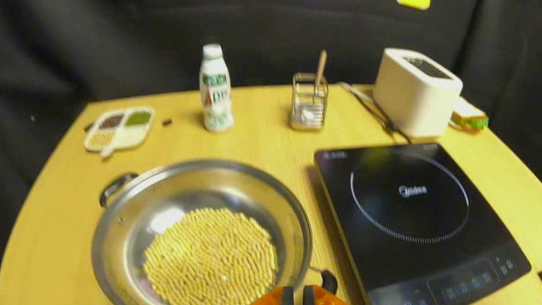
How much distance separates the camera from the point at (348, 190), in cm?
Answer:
39
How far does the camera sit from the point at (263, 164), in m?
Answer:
0.53
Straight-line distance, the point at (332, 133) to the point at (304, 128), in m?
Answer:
0.07
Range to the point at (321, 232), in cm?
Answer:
39
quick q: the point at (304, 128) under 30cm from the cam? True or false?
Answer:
False.
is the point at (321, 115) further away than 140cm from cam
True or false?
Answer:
False.
